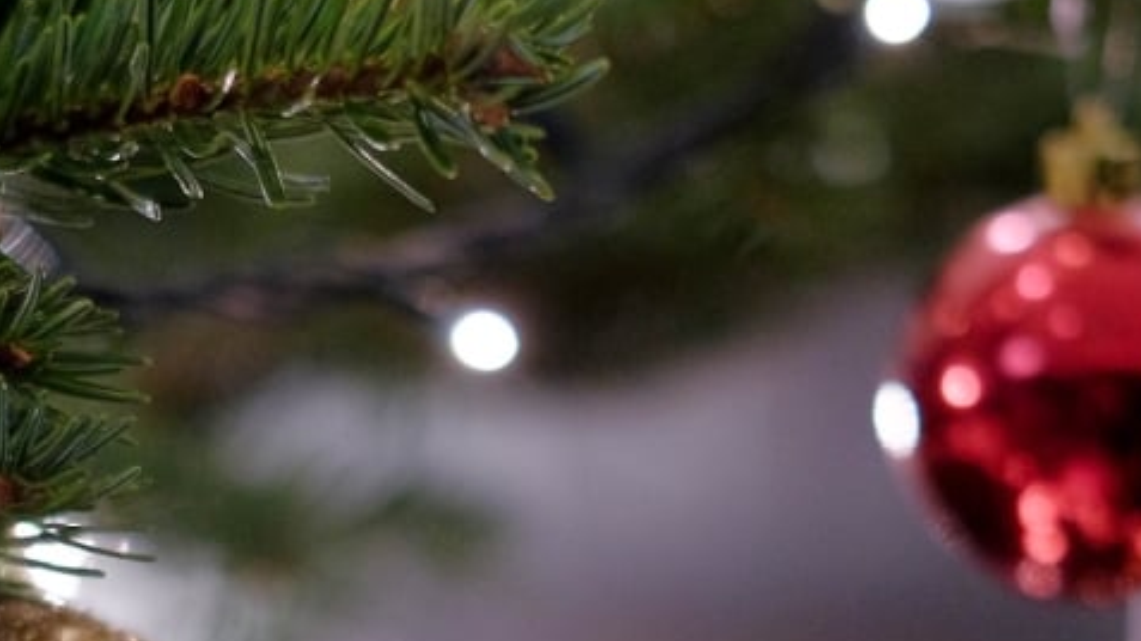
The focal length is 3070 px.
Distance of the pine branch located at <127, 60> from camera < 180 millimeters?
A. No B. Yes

A

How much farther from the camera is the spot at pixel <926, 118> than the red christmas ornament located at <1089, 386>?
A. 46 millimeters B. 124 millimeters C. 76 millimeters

B

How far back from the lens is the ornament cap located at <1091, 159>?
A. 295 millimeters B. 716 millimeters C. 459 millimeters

C

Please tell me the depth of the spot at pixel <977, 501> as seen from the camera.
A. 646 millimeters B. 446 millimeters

B

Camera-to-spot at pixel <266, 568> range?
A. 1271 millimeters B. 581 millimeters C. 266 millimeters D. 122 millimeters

B

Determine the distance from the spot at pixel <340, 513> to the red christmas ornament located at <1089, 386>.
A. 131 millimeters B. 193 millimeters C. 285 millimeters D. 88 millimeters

B

